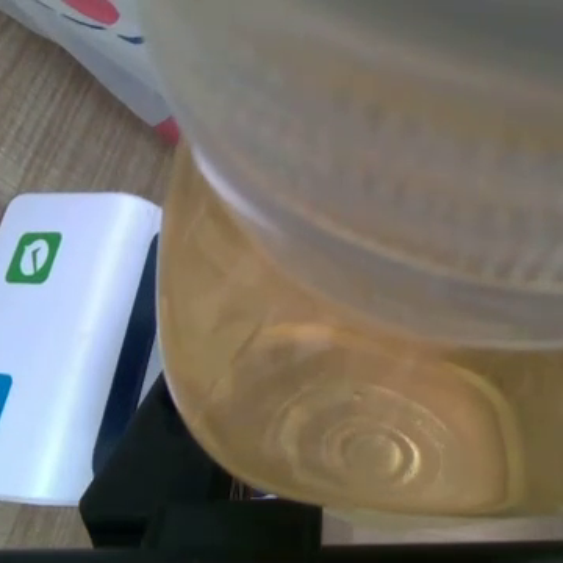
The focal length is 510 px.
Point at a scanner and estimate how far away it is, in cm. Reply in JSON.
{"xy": [35, 360], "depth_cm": 14.3}
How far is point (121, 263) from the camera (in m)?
0.15
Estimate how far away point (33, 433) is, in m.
0.14
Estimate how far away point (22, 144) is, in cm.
18.0
